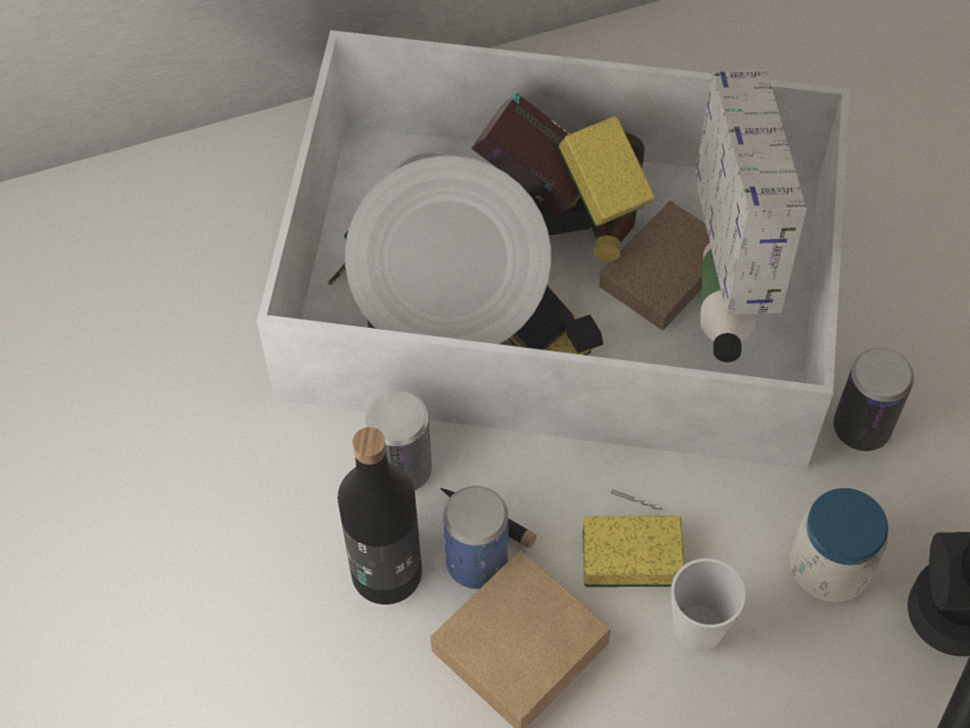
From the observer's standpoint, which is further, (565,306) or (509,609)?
(565,306)

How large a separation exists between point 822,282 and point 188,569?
758 millimetres

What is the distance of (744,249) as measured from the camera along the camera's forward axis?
5.808ft

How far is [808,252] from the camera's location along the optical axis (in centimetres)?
204.0

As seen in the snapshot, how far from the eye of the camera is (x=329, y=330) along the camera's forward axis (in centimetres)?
179.4

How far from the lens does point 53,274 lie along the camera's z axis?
2.033 metres

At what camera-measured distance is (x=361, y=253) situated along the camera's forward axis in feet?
6.230

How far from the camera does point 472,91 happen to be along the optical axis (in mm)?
2041

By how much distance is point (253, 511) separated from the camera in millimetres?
1877

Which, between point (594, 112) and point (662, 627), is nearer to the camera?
point (662, 627)

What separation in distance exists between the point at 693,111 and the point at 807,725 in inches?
28.23

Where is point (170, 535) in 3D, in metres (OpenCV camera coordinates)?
(-0.341, 0.185, 1.863)

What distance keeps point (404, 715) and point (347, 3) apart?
84.1cm

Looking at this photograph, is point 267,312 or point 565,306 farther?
point 565,306

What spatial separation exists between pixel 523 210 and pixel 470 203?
6.1 centimetres

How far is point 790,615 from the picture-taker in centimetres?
181.3

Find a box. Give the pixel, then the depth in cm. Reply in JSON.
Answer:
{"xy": [520, 640], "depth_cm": 175.5}

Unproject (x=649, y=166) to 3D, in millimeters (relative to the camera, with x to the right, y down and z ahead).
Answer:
(201, -242, 2104)

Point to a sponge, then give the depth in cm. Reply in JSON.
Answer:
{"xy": [632, 550], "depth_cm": 181.3}
